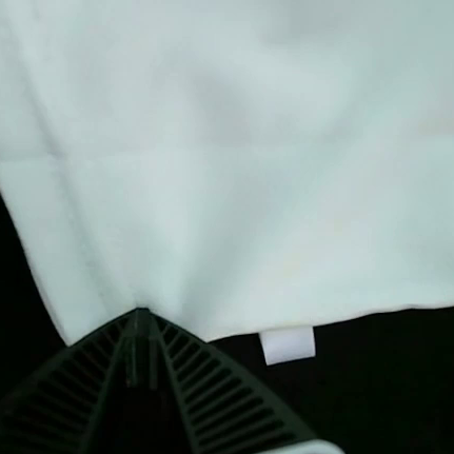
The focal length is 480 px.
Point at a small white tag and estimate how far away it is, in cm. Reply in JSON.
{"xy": [289, 343], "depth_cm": 16.1}
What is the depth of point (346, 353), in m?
0.159
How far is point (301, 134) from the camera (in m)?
0.151
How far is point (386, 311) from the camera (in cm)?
16.0
